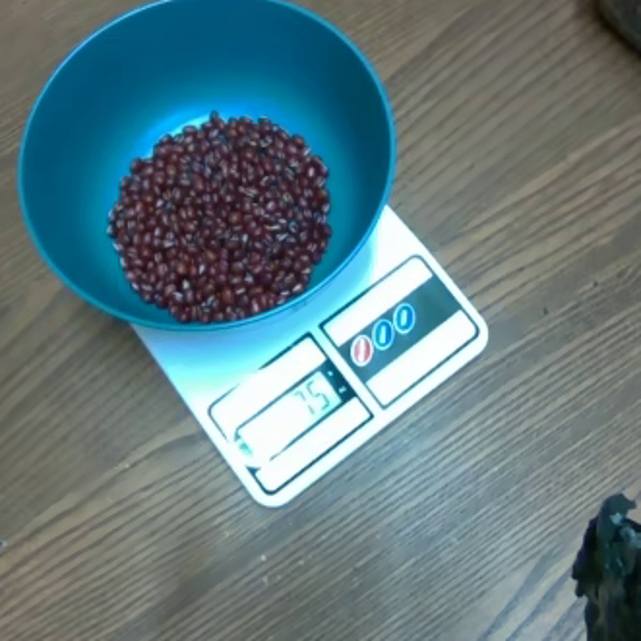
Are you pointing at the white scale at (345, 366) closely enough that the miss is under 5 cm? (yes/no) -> no
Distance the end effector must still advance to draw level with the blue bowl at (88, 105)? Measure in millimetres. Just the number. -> 256
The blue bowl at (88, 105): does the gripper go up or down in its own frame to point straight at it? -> up
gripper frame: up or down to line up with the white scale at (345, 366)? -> down
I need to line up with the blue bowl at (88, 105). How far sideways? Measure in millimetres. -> left by 101
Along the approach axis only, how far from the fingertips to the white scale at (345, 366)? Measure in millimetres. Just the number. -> 216
